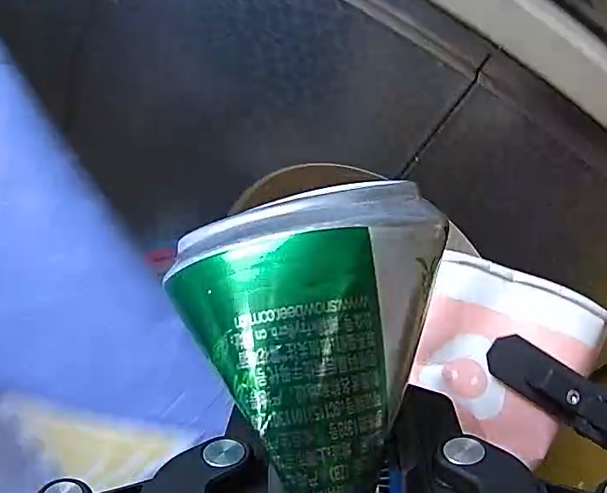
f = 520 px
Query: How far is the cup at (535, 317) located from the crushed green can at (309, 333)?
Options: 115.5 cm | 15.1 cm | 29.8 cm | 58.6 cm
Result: 15.1 cm
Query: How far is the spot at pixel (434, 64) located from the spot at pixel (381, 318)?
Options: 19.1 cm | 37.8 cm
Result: 37.8 cm
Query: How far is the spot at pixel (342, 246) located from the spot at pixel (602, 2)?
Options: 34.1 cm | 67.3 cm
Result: 67.3 cm
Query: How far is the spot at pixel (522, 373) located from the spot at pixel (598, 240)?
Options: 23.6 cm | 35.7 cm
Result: 35.7 cm
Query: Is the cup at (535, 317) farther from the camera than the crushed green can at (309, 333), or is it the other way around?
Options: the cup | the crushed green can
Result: the cup
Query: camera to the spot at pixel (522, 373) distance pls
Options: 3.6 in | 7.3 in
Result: 7.3 in
